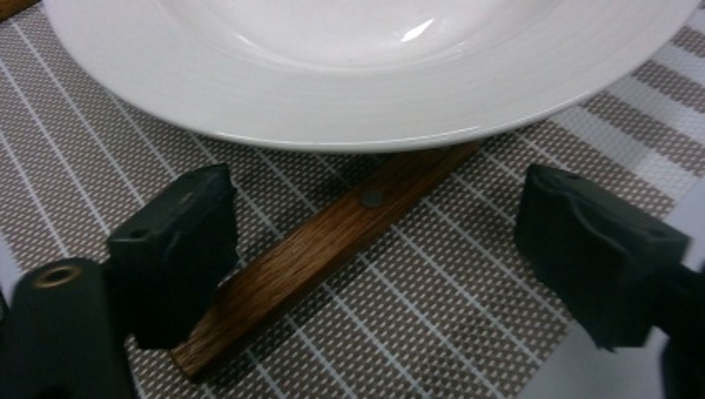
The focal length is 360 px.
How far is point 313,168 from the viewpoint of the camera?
119 mm

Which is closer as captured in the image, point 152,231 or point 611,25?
point 152,231

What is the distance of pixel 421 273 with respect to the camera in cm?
10.0

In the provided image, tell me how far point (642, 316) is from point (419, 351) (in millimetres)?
48

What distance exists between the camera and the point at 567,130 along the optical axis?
116 mm

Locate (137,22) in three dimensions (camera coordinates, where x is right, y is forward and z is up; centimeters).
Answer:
(-6.5, 10.9, 5.4)

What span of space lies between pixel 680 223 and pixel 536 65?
0.06m

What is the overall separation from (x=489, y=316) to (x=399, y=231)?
0.03m

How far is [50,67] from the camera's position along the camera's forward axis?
148 mm

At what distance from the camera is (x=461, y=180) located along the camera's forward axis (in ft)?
0.37

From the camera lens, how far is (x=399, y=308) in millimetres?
97

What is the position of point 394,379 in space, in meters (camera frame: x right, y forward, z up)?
(0.010, 0.089, -0.045)

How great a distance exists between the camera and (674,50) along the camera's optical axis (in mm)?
125

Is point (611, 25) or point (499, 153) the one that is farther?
point (499, 153)

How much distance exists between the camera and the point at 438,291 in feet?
0.32

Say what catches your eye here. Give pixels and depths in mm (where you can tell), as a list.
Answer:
- round white ceramic plate [350, 75]
- small metal rivet [373, 198]: 102 mm
- brown-and-white striped woven placemat [464, 331]: 93 mm

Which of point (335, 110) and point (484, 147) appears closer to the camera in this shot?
point (335, 110)

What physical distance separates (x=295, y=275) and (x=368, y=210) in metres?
0.03
